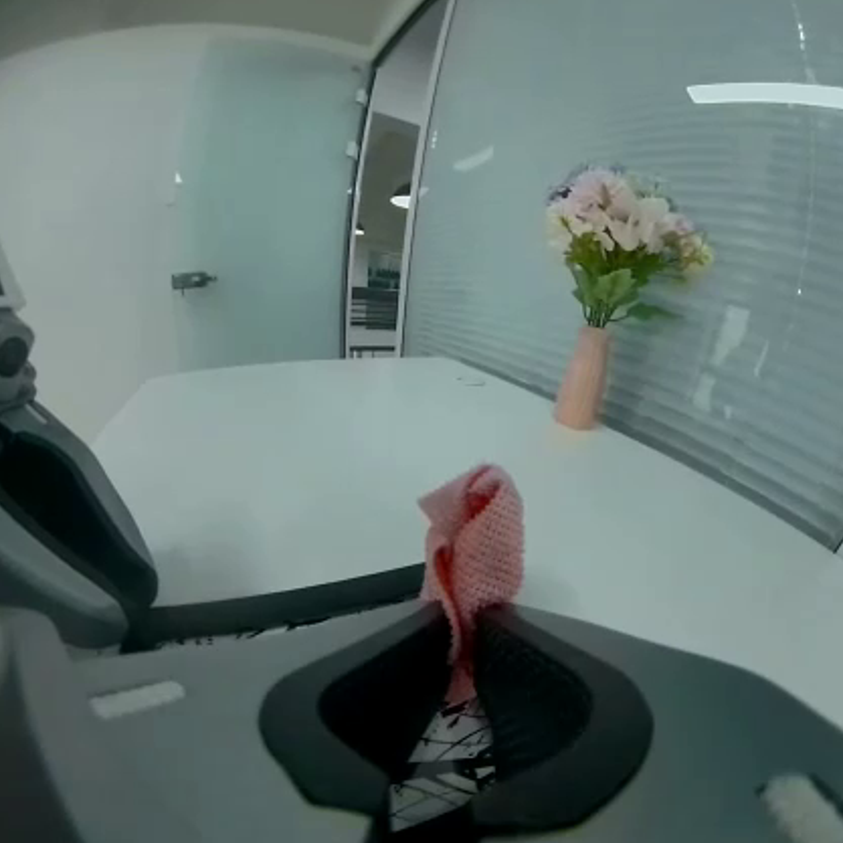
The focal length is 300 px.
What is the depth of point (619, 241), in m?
0.23
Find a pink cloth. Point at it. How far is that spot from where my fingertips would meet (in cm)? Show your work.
Where the fingertips would meet: pixel (447, 593), depth ≈ 10.7 cm
Pink cloth: pixel (476, 536), depth ≈ 10.5 cm
Ahead = object depth − fingertip depth = 10.5 − 10.7 = -0.2 cm
Right of the fingertips ≈ 1.0 cm
Down from the fingertips ≈ -2.2 cm
Straight-line distance = √(ahead² + right² + down²) = √((-0.2)² + 1.0² + (-2.2)²) = 2.4 cm
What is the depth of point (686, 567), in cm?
17.5
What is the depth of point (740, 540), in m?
0.20
